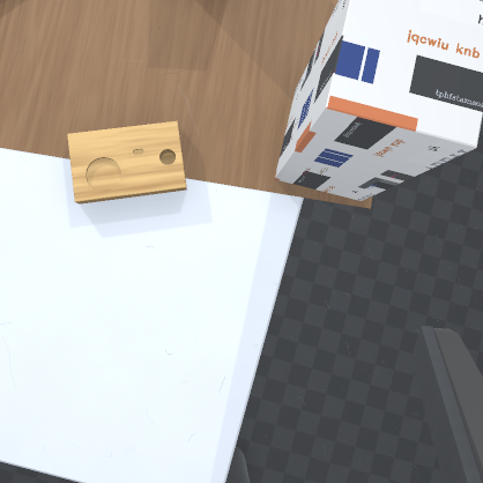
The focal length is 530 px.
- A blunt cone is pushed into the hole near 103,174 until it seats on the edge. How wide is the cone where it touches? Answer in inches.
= 1.2
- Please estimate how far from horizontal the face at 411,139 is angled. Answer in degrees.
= 90
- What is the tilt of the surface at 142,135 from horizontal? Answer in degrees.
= 0
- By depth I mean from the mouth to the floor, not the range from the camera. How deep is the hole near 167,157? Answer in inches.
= 0.5
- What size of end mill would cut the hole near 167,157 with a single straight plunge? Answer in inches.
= 0.6
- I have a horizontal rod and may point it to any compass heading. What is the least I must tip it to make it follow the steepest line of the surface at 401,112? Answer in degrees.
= 0
